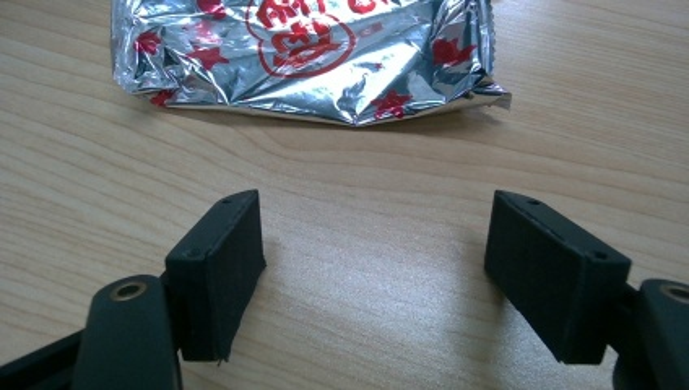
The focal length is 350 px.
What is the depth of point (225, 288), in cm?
6.8
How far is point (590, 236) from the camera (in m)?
0.068
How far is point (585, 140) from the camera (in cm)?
12.7
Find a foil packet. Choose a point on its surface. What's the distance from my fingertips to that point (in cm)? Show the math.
Where the fingertips would meet: at (371, 221), depth ≈ 11.2 cm
Foil packet: at (358, 62), depth ≈ 13.9 cm
Forward = object depth − fingertip depth = 13.9 − 11.2 = 2.7 cm
Right of the fingertips ≈ -0.3 cm
Down from the fingertips ≈ -6.1 cm
Total distance = √(forward² + right² + down²) = √(2.7² + (-0.3)² + (-6.1)²) = 6.7 cm
